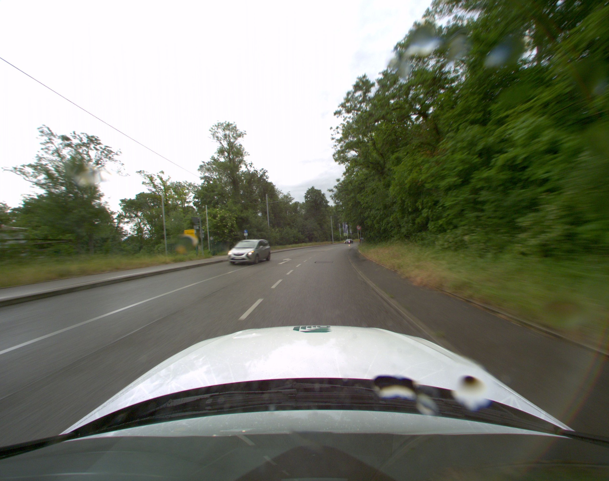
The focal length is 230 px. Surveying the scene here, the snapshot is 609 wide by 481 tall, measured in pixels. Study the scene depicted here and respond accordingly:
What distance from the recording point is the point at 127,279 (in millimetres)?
8727

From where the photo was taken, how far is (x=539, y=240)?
489 centimetres

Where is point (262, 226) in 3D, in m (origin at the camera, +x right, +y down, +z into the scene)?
(-7.63, -2.08, 37.61)

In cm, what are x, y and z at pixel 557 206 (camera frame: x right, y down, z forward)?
(479, -62, 438)

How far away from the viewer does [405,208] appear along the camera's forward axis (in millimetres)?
11968

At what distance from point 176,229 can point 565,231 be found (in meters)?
38.3

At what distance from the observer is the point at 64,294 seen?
6.49 metres

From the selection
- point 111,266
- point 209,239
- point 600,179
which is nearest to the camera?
point 600,179

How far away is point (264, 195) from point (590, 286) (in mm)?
58178

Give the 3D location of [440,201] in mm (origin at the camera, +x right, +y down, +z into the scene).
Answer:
(4916, -1378, 8492)

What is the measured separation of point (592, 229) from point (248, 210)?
128 ft

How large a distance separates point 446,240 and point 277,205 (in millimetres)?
53994

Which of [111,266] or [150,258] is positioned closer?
[111,266]

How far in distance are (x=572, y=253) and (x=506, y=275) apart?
3.72 feet

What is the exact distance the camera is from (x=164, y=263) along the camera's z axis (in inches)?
600

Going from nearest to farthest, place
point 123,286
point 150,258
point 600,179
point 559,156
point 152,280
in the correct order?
point 600,179 → point 559,156 → point 123,286 → point 152,280 → point 150,258

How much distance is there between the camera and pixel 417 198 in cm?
1114

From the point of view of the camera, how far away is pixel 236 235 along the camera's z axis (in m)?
31.1

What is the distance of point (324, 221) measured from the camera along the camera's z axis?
78.0 m

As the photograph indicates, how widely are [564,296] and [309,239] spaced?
209 feet

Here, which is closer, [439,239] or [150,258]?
[439,239]

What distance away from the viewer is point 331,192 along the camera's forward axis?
939 inches
